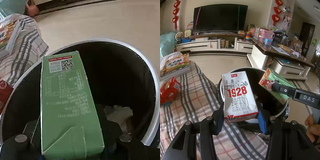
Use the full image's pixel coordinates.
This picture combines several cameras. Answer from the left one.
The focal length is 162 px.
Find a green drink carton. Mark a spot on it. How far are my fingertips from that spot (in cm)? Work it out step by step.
Where the fingertips would meet: pixel (71, 111), depth ≈ 12.9 cm
Green drink carton: pixel (68, 112), depth ≈ 9.1 cm
Forward = object depth − fingertip depth = 9.1 − 12.9 = -3.8 cm
Right of the fingertips ≈ -0.2 cm
Down from the fingertips ≈ -1.0 cm
Distance = √(forward² + right² + down²) = √((-3.8)² + (-0.2)² + (-1.0)²) = 3.9 cm
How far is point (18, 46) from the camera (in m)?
0.407
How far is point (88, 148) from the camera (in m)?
0.072
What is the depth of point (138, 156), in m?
0.063
